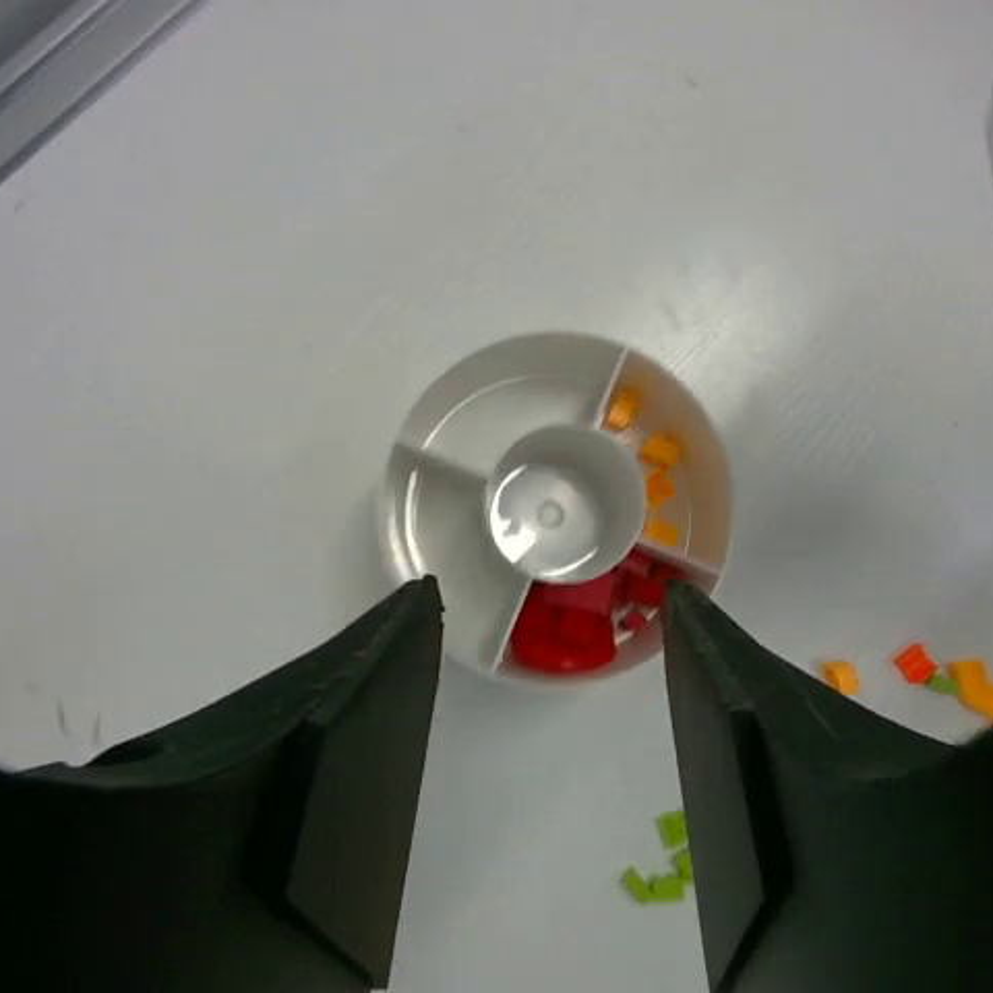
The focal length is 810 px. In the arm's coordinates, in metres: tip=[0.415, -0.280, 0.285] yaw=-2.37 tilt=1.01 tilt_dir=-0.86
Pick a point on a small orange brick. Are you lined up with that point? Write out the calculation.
Small orange brick: pixel (663, 449)
Spot straight below the gripper: (528, 604)
Gap right in the image: about 0.063 m
Gap up in the image: about 0.070 m
Image right, in the arm's axes = (cos(yaw), sin(yaw)) = (cos(-2.37), sin(-2.37)) = (-0.717, -0.697)
Image up, in the arm's axes = (-sin(yaw), cos(yaw)) = (0.697, -0.717)
Move = gap right * image right + gap up * image up = 0.063 * (-0.717, -0.697) + 0.070 * (0.697, -0.717) = (0.004, -0.094) m
New position = tip + move = (0.415, -0.280) + (0.004, -0.094) = (0.419, -0.374) m
Length of the move = sqrt(0.004^2 + (-0.094)^2) = 0.094 m
Lined up (within 0.02 m)? 0.094 >= 0.02, so no
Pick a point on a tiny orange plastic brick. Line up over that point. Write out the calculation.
Tiny orange plastic brick: pixel (625, 404)
Spot straight below the gripper: (528, 604)
Gap right in the image: about 0.045 m
Gap up in the image: about 0.090 m
Image right, in the arm's axes = (cos(yaw), sin(yaw)) = (cos(-2.37), sin(-2.37)) = (-0.717, -0.697)
Image up, in the arm's axes = (-sin(yaw), cos(yaw)) = (0.697, -0.717)
Move = gap right * image right + gap up * image up = 0.045 * (-0.717, -0.697) + 0.090 * (0.697, -0.717) = (0.030, -0.096) m
New position = tip + move = (0.415, -0.280) + (0.030, -0.096) = (0.445, -0.376) m
Length of the move = sqrt(0.030^2 + (-0.096)^2) = 0.101 m
Lined up to begin with (within 0.02 m)? 0.101 >= 0.02, so no
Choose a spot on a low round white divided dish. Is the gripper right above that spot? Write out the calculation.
Low round white divided dish: pixel (516, 487)
Spot straight below the gripper: (528, 604)
Gap right in the image: about -0.006 m
Gap up in the image: about 0.044 m
Image right, in the arm's axes = (cos(yaw), sin(yaw)) = (cos(-2.37), sin(-2.37)) = (-0.717, -0.697)
Image up, in the arm's axes = (-sin(yaw), cos(yaw)) = (0.697, -0.717)
Move = gap right * image right + gap up * image up = -0.006 * (-0.717, -0.697) + 0.044 * (0.697, -0.717) = (0.035, -0.027) m
New position = tip + move = (0.415, -0.280) + (0.035, -0.027) = (0.450, -0.307) m
Length of the move = sqrt(0.035^2 + (-0.027)^2) = 0.044 m
Lined up (within 0.02 m)? 0.044 >= 0.02, so no
